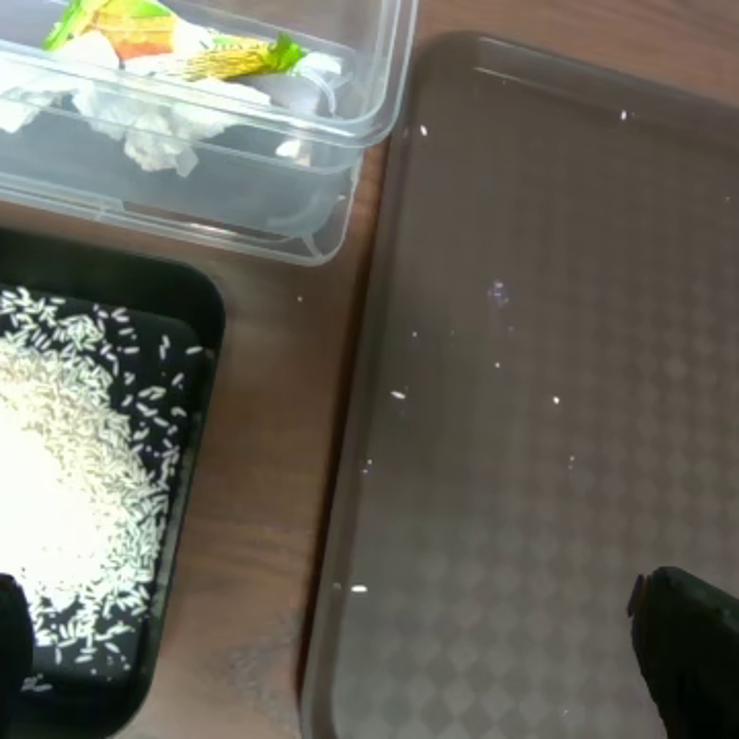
Question: What's the left-right separation from the fingertips to the larger brown serving tray near (620,407)? I need it in mm. No need to be exact. Spell it out.
Answer: right: one hundred fifty-three millimetres

Question: From the fingertips, how far forward (along the gripper axis) is the larger brown serving tray near (620,407)? I need it in mm. No need to be exact. Spell it out.
Answer: two hundred thirty-three millimetres

